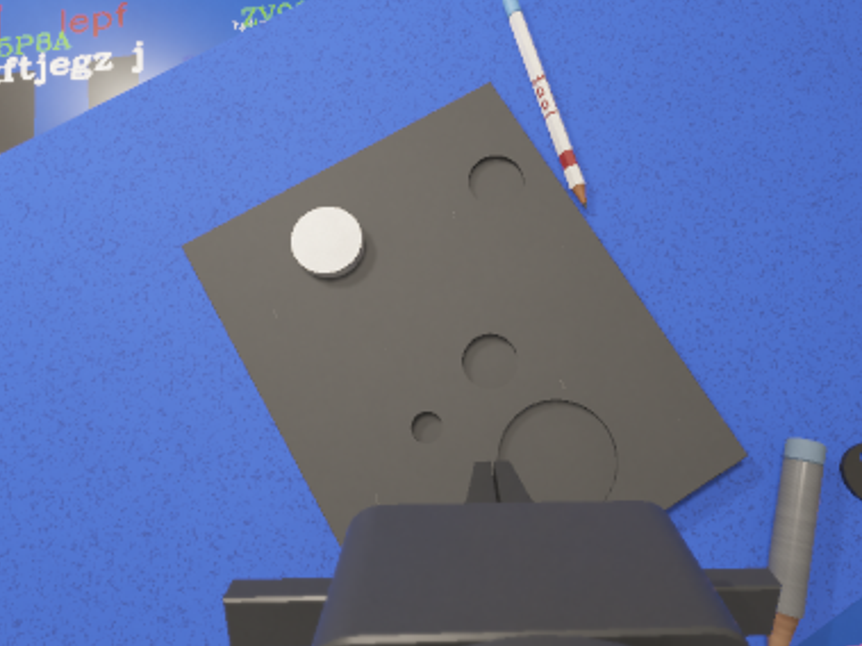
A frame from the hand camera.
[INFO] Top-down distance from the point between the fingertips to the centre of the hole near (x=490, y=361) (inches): 1.8in
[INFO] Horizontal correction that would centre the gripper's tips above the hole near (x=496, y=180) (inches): 5.0in
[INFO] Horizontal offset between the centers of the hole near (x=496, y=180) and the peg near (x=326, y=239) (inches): 3.1in
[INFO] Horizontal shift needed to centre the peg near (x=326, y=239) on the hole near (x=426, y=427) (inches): 3.5in
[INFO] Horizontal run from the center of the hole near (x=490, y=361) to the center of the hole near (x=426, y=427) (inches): 1.5in
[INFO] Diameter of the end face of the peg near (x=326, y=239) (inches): 1.2in
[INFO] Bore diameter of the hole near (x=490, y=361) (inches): 0.9in
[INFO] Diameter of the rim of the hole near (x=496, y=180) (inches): 1.0in
